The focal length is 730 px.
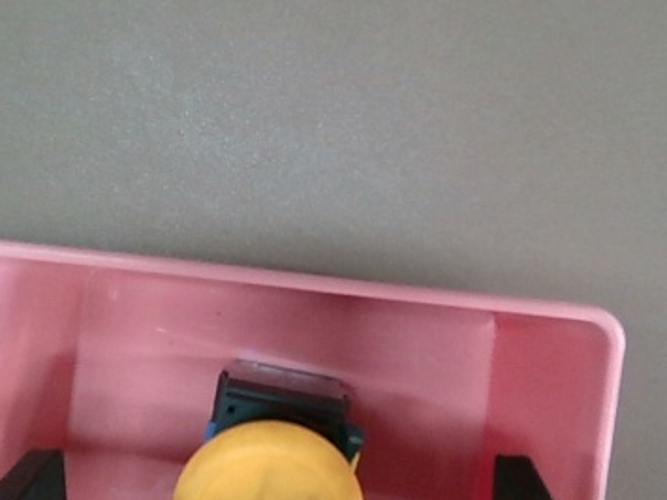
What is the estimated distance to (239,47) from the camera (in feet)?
0.722

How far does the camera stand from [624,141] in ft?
0.751

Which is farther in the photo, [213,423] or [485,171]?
[485,171]

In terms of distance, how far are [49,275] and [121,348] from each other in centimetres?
4.0

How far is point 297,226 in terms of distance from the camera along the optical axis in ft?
0.734

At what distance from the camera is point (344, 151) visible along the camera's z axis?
22.4 cm

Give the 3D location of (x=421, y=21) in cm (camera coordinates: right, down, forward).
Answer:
(2.7, -7.1, 22.3)

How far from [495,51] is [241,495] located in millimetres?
152

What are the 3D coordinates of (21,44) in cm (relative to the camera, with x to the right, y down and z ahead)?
(-9.5, -6.2, 21.6)

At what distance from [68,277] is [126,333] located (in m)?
0.027

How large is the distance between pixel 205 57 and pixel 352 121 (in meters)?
0.049

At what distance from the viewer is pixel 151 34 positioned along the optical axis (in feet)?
0.717

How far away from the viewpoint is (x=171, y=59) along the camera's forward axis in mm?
219

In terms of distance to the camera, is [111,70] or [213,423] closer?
[213,423]

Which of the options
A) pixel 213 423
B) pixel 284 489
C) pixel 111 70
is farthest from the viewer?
pixel 111 70

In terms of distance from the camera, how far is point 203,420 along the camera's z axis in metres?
0.225

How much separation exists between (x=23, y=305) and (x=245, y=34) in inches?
4.03

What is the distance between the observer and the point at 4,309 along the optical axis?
6.56 inches

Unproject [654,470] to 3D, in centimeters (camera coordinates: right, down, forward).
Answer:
(10.2, 7.0, 23.4)

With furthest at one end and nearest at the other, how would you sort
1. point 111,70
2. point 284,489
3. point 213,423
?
point 111,70 > point 213,423 > point 284,489

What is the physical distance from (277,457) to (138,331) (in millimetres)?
90

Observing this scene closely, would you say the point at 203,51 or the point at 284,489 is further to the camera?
the point at 203,51

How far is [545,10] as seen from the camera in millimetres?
225
